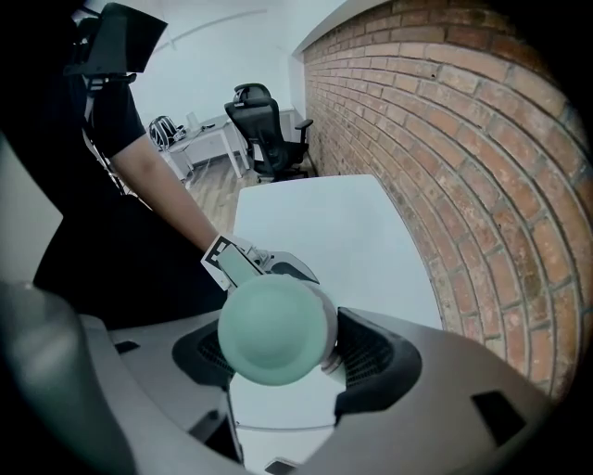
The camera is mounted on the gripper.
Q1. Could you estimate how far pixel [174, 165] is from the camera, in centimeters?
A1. 170 centimetres

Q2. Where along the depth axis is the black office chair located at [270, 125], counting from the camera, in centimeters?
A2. 86 centimetres

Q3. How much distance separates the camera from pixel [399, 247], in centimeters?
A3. 38 centimetres

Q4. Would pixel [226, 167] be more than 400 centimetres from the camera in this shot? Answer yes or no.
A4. No

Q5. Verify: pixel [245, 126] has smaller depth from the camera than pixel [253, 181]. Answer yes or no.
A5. Yes

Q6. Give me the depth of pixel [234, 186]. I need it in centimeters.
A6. 176 centimetres

